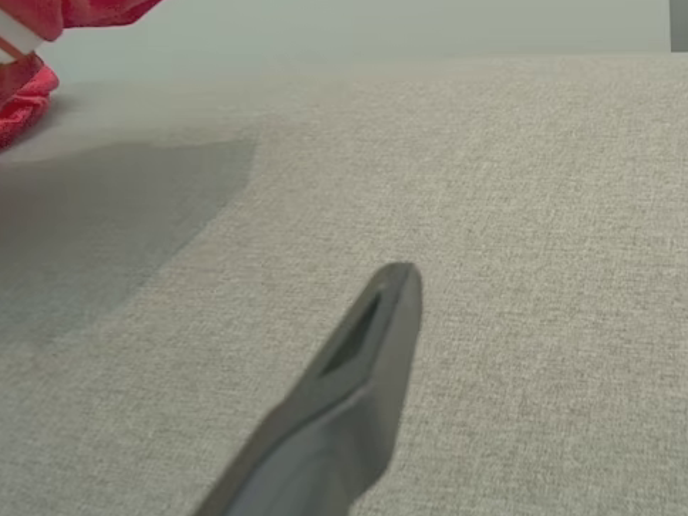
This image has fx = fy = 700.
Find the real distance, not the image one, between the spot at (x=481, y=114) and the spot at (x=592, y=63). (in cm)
That's roughly 8.2 centimetres.
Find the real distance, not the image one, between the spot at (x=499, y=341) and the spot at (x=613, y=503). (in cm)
That's roughly 7.2 centimetres.
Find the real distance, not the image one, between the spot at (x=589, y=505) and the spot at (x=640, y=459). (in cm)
That's roughly 2.0 centimetres.
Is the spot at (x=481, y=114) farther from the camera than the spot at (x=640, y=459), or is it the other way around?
The spot at (x=481, y=114) is further.
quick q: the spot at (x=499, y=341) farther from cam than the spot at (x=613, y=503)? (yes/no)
Yes
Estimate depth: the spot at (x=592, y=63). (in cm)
Estimated at 39.5 centimetres.
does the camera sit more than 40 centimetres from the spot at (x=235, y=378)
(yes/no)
No
